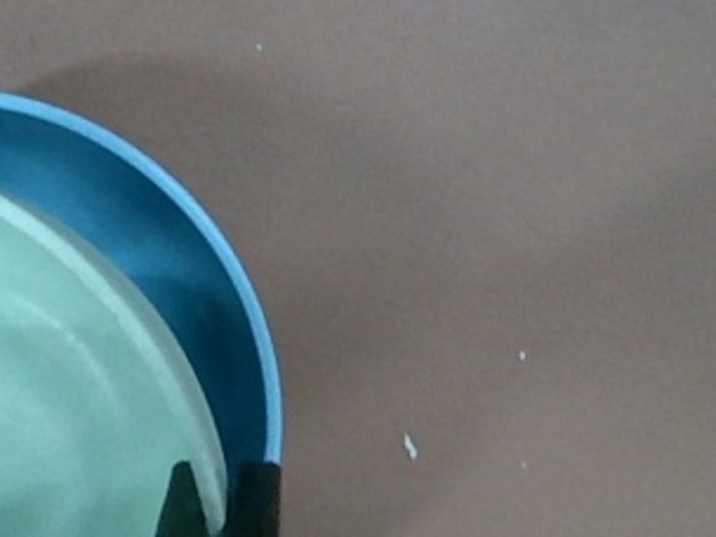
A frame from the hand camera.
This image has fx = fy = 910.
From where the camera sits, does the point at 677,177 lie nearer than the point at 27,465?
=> no
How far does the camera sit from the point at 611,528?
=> 24.6cm
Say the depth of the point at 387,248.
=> 23.3cm
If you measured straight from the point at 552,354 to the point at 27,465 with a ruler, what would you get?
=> 12.9cm
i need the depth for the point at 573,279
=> 23.5cm
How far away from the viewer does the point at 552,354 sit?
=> 23.9cm
